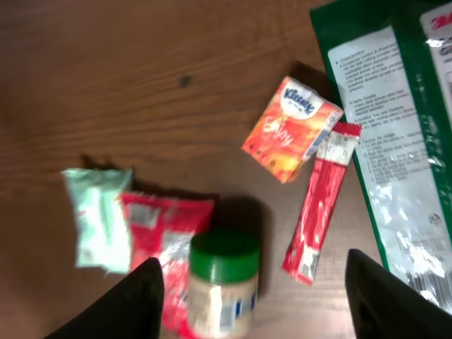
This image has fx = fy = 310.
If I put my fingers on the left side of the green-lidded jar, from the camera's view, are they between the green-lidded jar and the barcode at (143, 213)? Yes.
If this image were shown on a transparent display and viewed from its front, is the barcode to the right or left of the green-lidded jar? Left.
